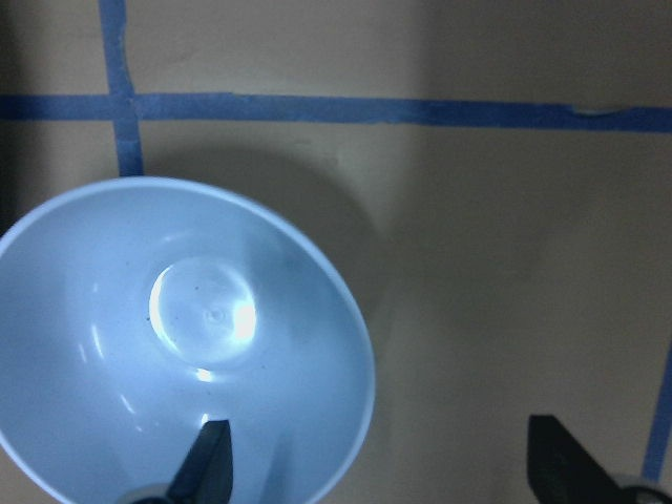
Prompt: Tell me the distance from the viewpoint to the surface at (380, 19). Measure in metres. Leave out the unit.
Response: 0.18

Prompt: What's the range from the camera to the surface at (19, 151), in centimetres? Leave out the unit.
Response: 20

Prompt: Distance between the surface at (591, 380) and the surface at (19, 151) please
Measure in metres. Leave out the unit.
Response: 0.27

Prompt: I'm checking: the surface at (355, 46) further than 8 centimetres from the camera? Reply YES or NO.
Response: YES

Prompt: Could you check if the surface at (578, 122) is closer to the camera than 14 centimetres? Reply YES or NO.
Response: NO

